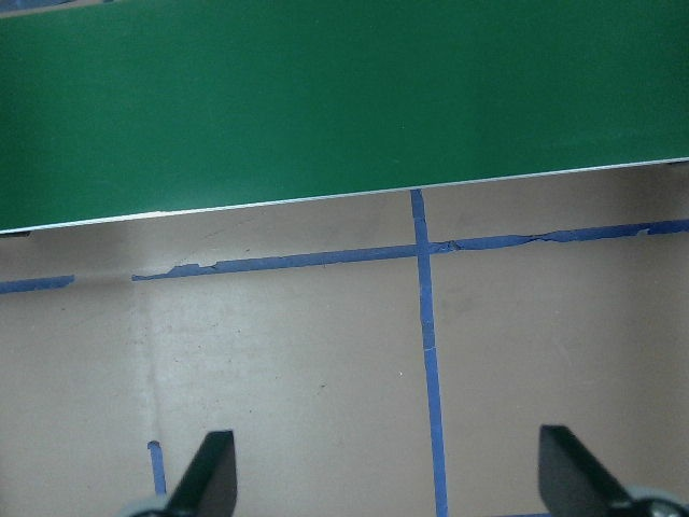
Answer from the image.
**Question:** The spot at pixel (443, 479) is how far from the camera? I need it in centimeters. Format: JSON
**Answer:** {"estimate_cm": 42.9}

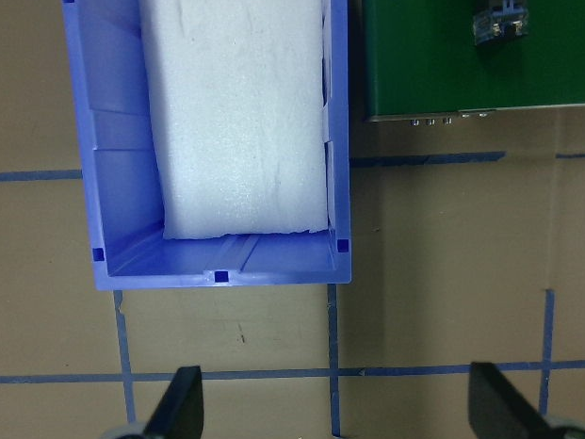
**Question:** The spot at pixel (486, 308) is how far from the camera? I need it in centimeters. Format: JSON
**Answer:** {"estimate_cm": 49.1}

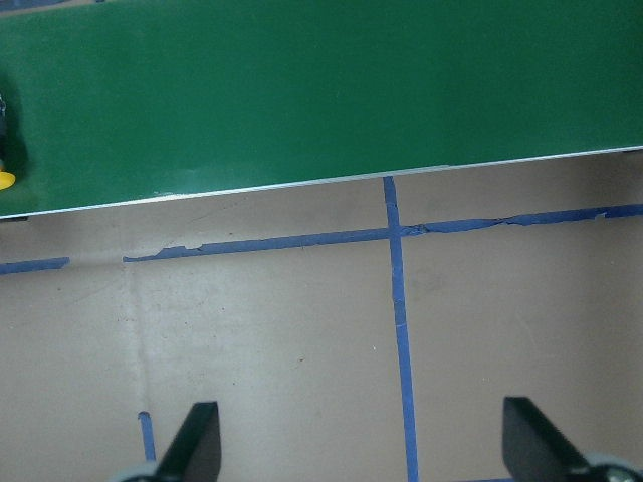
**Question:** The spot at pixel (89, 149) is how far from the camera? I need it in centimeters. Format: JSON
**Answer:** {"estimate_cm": 35.1}

